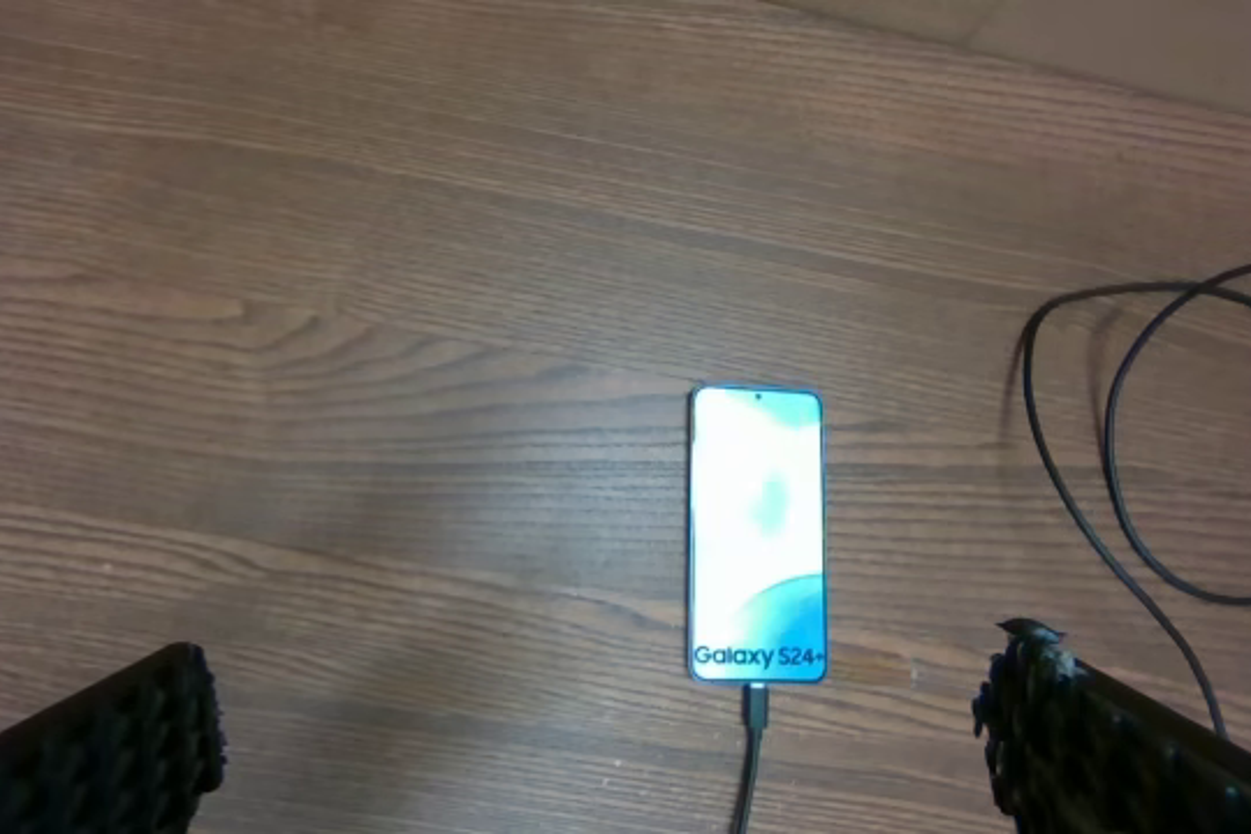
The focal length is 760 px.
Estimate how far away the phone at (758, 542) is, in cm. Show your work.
True size ≈ 15.6 cm
Opposite edges: (758, 388), (758, 682)
Apparent size = 682 - 388 = 294 px
Depth = focal length · true size / apparent size = 760 · 15.6 / 294 = 40.3 cm
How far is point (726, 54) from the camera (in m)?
0.46
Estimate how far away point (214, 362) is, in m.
0.39
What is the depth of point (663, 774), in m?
0.39
